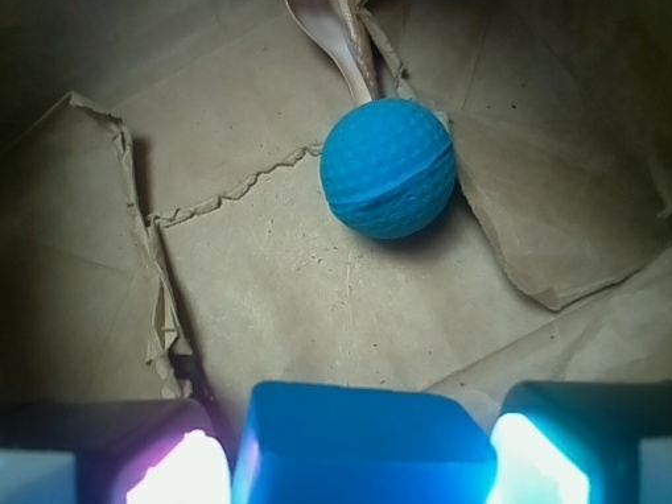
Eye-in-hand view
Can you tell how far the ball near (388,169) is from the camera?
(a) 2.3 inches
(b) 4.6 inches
b
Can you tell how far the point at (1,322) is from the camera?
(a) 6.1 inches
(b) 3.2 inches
a
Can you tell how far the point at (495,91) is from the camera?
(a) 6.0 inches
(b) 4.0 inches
a
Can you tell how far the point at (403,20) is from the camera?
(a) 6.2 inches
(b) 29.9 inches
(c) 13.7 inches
a
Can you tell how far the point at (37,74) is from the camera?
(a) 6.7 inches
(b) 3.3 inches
a
